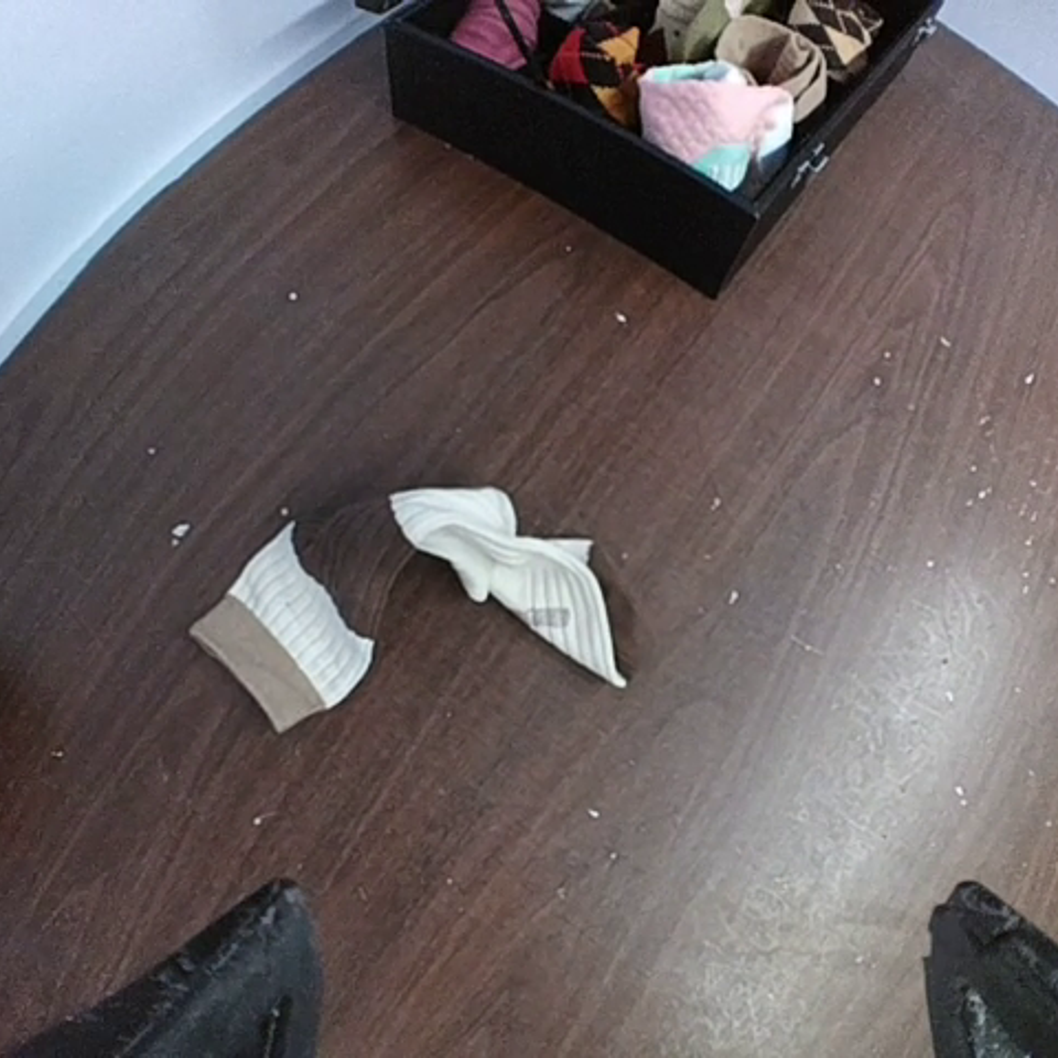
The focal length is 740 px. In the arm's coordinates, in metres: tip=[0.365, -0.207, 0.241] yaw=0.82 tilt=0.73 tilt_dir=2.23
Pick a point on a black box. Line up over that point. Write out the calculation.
Black box: at (576, 155)
Going straight down, the gripper lands at: (550, 824)
Offset right in the image ~ -0.001 m
Offset up in the image ~ 0.332 m
Image right, in the arm's axes = (cos(yaw), sin(yaw)) = (cos(0.82), sin(0.82)) = (0.682, 0.731)
Image up, in the arm's axes = (-sin(yaw), cos(yaw)) = (-0.731, 0.682)
Move = offset right * image right + offset up * image up = -0.001 * (0.682, 0.731) + 0.332 * (-0.731, 0.682) = (-0.243, 0.226) m
New position = tip + move = (0.365, -0.207) + (-0.243, 0.226) = (0.122, 0.019) m
Distance to move = sqrt((-0.243)**2 + 0.226**2) = 0.332 m
Lined up to begin with (within 0.02 m)? 0.332 >= 0.02, so no
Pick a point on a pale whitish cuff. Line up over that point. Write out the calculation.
Pale whitish cuff: at (545, 585)
Going straight down, the gripper lands at: (550, 824)
Offset right in the image ~ -0.006 m
Offset up in the image ~ 0.104 m
Image right, in the arm's axes = (cos(yaw), sin(yaw)) = (cos(0.82), sin(0.82)) = (0.682, 0.731)
Image up, in the arm's axes = (-sin(yaw), cos(yaw)) = (-0.731, 0.682)
Move = offset right * image right + offset up * image up = -0.006 * (0.682, 0.731) + 0.104 * (-0.731, 0.682) = (-0.080, 0.067) m
New position = tip + move = (0.365, -0.207) + (-0.080, 0.067) = (0.285, -0.140) m
Distance to move = sqrt((-0.080)**2 + 0.067**2) = 0.104 m
Lined up to begin with (within 0.02 m)? 0.104 >= 0.02, so no
